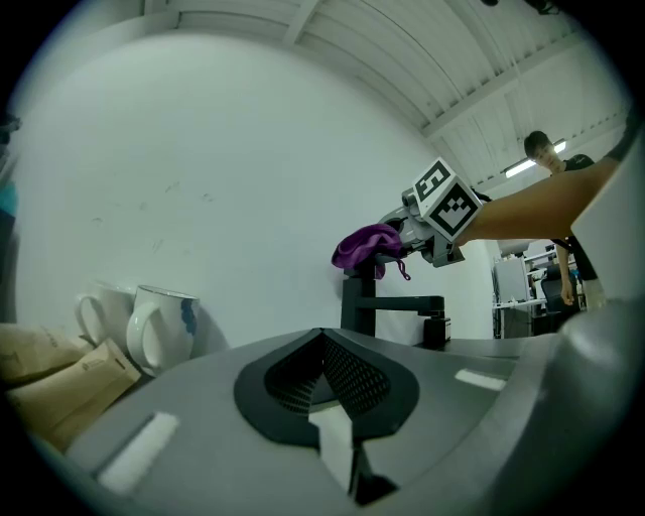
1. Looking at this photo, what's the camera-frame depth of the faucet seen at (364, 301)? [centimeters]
approx. 21 cm
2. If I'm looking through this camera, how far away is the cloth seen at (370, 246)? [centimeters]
approx. 20 cm
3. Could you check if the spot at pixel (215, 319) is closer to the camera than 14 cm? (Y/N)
N
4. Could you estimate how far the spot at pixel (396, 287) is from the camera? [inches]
approx. 14 in
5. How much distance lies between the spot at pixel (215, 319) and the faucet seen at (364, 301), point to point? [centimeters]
approx. 21 cm
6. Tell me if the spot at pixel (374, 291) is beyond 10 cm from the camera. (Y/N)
Y
